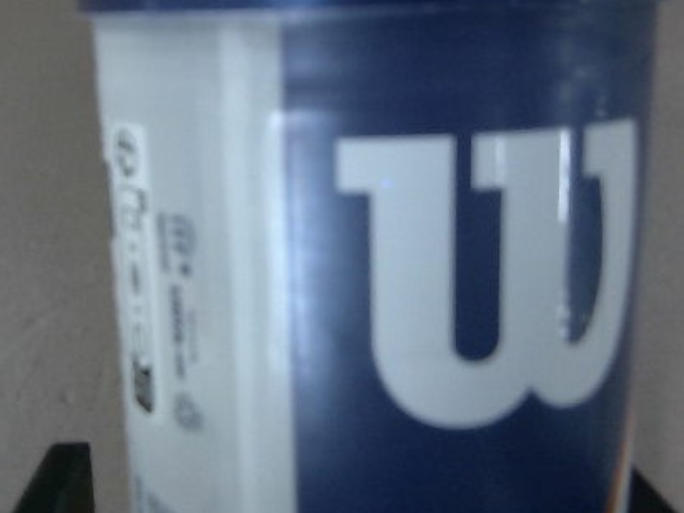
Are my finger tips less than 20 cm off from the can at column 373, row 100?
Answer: yes
